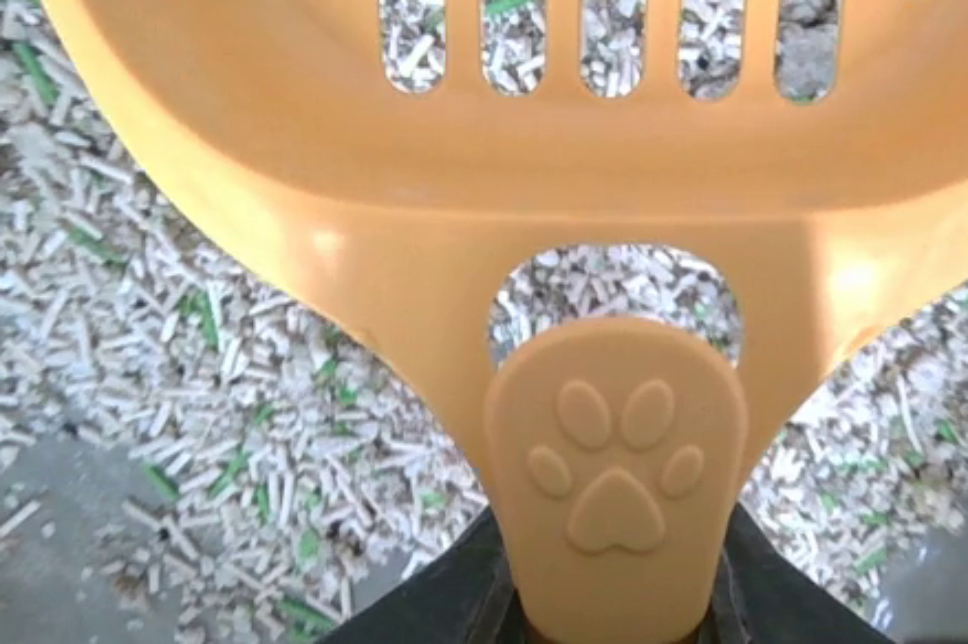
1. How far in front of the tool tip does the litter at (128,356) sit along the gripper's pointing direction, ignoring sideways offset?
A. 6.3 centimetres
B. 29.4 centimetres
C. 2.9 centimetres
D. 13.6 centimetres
C
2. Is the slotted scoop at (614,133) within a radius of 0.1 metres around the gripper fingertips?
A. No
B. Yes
B
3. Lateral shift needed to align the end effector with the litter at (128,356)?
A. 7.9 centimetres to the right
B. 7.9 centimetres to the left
B
